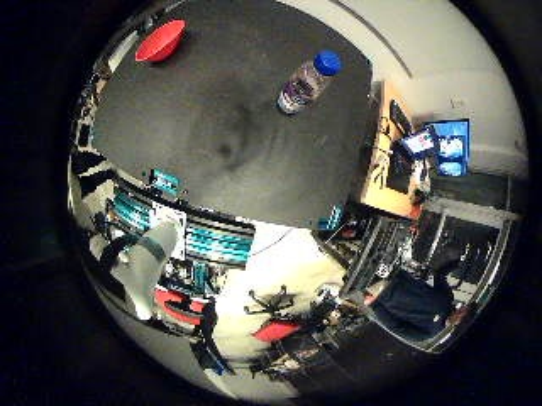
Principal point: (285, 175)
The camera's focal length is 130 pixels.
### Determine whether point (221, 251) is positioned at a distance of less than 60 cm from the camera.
yep

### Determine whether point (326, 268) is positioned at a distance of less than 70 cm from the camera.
nope

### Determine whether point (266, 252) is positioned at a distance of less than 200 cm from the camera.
yep

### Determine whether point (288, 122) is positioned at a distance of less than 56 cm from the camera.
yep

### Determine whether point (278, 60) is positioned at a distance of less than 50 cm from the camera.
yep

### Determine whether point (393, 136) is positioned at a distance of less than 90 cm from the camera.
yep

